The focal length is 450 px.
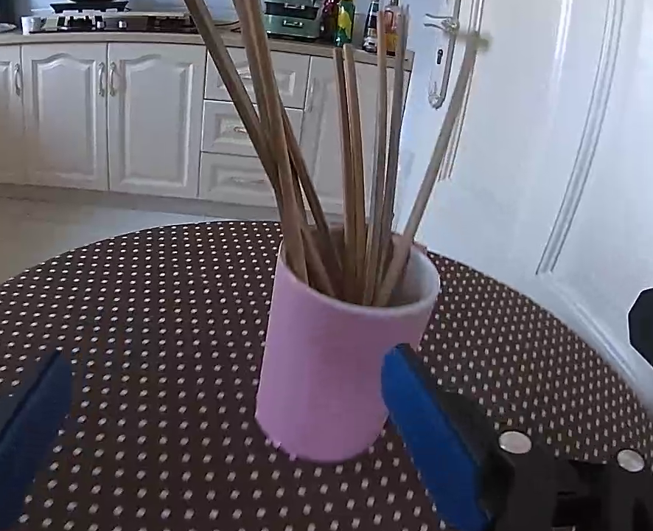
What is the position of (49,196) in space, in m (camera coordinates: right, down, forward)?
(-1.223, -0.300, 1.756)

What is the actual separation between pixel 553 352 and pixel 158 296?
336 millimetres

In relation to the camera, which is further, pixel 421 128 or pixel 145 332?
pixel 421 128

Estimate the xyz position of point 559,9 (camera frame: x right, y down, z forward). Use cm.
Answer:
(33.6, -32.6, 49.1)

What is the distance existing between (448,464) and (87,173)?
1989 mm

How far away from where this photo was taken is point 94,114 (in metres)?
1.59

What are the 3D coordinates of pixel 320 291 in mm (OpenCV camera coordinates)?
(-3, 13, 233)

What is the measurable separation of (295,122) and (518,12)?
124.8 centimetres

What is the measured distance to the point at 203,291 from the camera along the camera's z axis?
1.152 ft

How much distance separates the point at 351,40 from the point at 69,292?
5.752 feet

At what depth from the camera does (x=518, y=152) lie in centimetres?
62.3

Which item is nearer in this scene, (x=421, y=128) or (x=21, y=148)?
(x=421, y=128)

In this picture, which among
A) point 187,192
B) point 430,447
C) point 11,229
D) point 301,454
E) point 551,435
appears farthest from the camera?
point 187,192

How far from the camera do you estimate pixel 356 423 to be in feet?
0.75

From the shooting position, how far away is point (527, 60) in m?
0.58

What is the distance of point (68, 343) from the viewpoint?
0.881ft

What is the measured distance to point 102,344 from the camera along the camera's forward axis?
0.907 ft

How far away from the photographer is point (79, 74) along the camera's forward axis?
1493 mm

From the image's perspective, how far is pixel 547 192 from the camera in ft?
1.85

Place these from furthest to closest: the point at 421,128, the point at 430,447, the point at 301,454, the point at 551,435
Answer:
1. the point at 421,128
2. the point at 551,435
3. the point at 301,454
4. the point at 430,447

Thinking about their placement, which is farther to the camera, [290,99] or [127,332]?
[290,99]

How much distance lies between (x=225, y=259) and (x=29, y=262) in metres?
1.35

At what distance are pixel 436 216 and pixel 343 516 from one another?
2.340 ft
